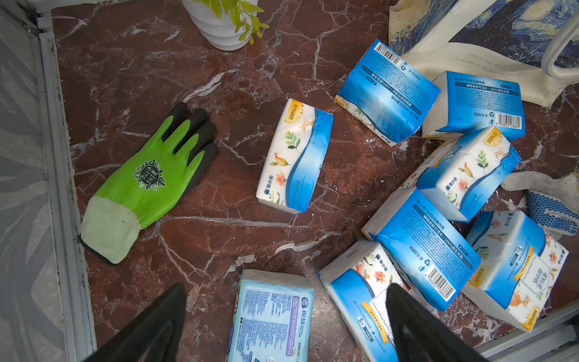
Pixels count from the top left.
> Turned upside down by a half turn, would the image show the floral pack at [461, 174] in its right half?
no
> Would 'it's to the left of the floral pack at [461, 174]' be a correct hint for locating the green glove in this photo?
yes
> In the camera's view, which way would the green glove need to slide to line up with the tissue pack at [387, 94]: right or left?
right
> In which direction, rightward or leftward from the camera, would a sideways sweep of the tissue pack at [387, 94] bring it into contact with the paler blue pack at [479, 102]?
rightward
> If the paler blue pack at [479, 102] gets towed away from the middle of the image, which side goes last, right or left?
left
